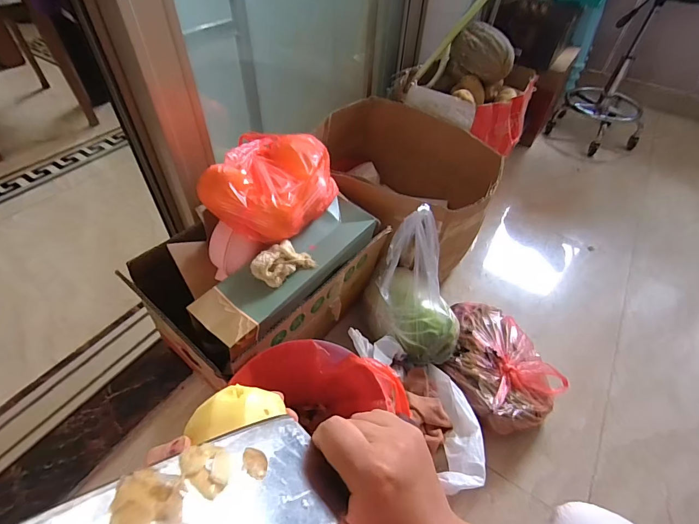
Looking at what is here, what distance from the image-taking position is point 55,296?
912 millimetres

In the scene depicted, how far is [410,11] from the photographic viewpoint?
4.065ft

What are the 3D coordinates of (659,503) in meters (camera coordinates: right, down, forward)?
(0.600, 0.468, 0.713)

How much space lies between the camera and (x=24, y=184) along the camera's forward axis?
4.126ft

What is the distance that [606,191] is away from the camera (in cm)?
136.5

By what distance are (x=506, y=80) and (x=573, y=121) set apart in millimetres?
779

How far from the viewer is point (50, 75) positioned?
1.725m

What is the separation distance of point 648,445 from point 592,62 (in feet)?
6.772

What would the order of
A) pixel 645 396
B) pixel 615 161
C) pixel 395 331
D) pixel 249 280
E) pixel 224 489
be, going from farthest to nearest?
pixel 615 161 → pixel 645 396 → pixel 395 331 → pixel 249 280 → pixel 224 489

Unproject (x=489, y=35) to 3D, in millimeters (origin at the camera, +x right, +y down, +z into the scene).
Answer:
(426, -693, 1126)

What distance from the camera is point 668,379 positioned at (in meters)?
0.872

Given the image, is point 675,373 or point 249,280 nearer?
point 249,280

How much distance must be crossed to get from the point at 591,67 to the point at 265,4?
2.050m

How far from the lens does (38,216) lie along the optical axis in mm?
1117

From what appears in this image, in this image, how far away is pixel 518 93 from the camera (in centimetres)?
114.6

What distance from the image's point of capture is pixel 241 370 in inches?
22.60

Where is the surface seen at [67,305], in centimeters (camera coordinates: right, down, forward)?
(-69.3, 10.7, 90.4)

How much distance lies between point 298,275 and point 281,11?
65.6 centimetres

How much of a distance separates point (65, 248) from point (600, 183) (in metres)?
1.805

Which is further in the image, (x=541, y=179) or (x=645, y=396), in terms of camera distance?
(x=541, y=179)

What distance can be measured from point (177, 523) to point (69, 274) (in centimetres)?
102.2

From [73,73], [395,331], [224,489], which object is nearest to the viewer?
[224,489]

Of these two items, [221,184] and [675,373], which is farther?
[675,373]
